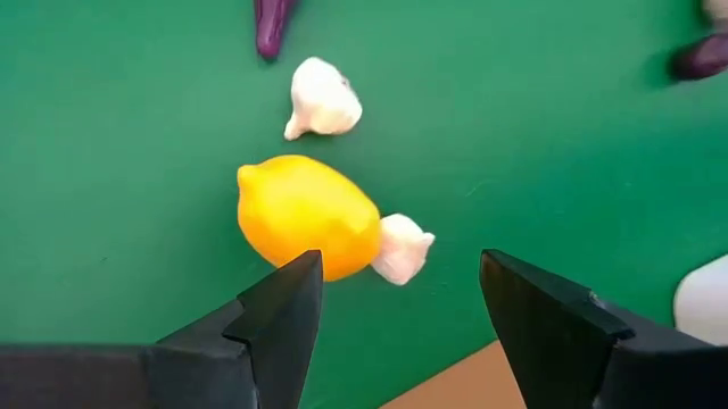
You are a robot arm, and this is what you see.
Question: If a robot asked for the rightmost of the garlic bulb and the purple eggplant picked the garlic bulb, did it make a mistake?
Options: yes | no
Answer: no

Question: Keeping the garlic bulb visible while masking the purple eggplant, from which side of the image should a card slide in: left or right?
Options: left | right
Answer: left

